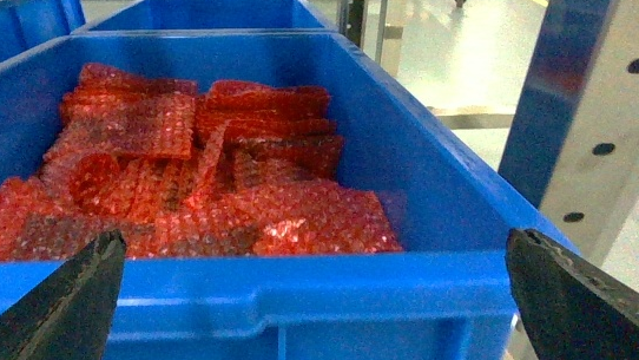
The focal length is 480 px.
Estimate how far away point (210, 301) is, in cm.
15.3
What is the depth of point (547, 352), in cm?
8.9
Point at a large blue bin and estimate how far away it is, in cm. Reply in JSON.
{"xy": [199, 14], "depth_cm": 103.3}
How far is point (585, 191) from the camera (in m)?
0.286
